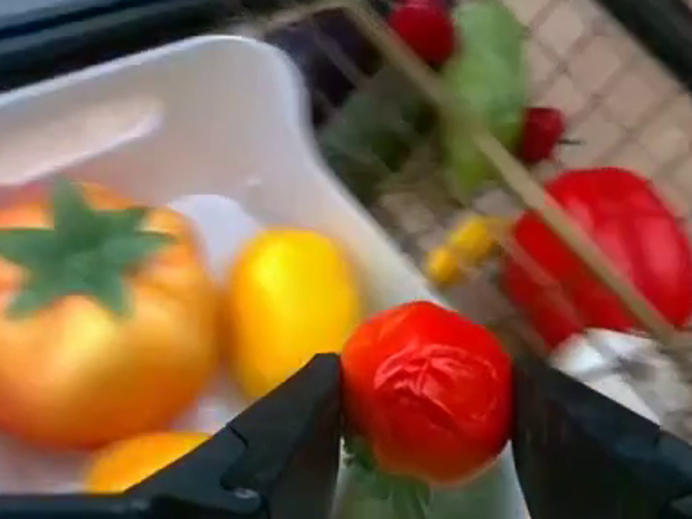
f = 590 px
Next: point (x=312, y=236) or point (x=582, y=150), which is closer to the camera? Answer: point (x=312, y=236)
is point (x=664, y=312) nearer to camera compared to point (x=433, y=181)
True or false? Answer: true
Judging from the image, how far is point (x=582, y=150) from point (x=552, y=22) (cm)? Answer: ~12 cm
Which is nearer to us in this shot, point (x=552, y=22) or point (x=485, y=437)? Answer: point (x=485, y=437)
